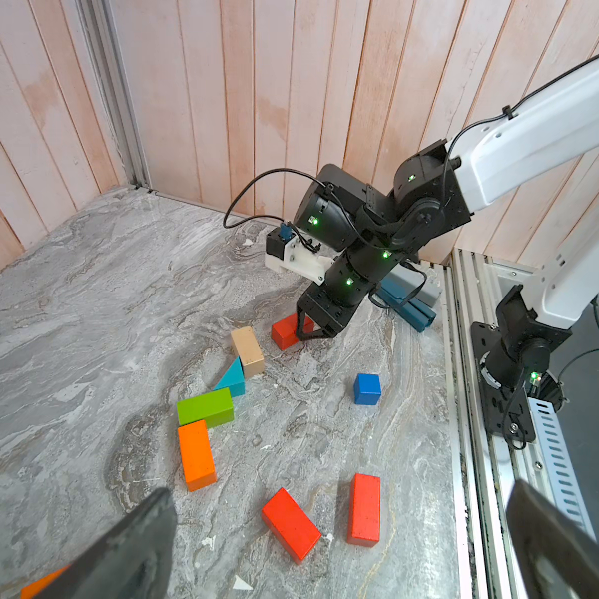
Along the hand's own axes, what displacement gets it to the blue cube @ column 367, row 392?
0.04 meters right, 0.21 meters down, 0.29 meters forward
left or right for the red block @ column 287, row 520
left
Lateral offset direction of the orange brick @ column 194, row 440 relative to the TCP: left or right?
left
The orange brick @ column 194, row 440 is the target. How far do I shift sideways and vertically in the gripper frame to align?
0.16 meters left, 0.20 meters down
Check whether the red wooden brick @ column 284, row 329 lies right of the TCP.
no
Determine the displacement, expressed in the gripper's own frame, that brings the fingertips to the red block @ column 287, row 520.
0.05 meters left, 0.24 meters down, 0.15 meters forward
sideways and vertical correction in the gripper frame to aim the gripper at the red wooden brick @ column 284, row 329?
0.08 meters left, 0.16 meters down
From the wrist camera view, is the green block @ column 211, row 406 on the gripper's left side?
yes
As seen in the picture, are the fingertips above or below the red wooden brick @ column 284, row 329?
below
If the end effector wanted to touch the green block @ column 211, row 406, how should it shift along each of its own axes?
0.15 meters left, 0.19 meters down, 0.24 meters forward
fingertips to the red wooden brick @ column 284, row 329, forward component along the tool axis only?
0.36 meters
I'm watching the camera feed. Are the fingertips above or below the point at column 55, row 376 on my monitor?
below
